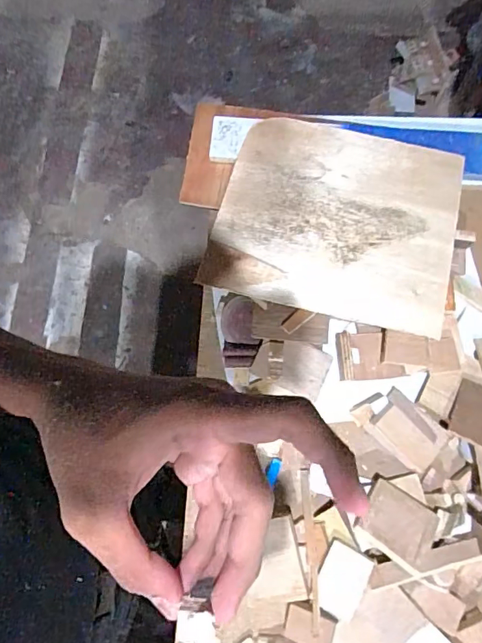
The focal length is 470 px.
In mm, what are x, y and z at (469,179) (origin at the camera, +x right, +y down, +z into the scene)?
(366, -227, 748)

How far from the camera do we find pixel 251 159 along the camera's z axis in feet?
2.401

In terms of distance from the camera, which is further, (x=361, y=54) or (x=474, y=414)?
(x=361, y=54)

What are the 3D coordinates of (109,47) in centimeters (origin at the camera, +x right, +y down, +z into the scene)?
(-49.3, -102.9, 175.6)

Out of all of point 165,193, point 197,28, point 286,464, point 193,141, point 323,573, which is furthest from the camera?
point 197,28

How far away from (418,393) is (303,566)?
27.8cm

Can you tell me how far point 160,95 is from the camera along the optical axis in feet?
5.623

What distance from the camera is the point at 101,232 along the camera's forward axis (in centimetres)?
159.2

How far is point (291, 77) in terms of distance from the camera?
1.765 meters

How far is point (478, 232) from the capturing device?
0.728m

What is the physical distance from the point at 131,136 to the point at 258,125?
1.042 meters

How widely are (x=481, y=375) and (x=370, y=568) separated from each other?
306 millimetres

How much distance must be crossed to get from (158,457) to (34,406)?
0.077 meters

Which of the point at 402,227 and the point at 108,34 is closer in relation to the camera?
the point at 402,227

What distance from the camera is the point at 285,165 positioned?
0.724 metres

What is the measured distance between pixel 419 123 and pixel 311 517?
0.636m

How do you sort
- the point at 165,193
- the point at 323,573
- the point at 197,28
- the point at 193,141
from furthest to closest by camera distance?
1. the point at 197,28
2. the point at 165,193
3. the point at 193,141
4. the point at 323,573

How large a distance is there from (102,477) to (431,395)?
0.565 meters

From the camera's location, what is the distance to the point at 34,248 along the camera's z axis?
1.520 m

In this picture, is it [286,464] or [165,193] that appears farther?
[165,193]

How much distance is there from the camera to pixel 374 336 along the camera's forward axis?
675mm

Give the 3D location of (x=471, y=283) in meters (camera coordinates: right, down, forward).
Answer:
(0.350, -0.058, 0.712)

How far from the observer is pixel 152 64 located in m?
1.751
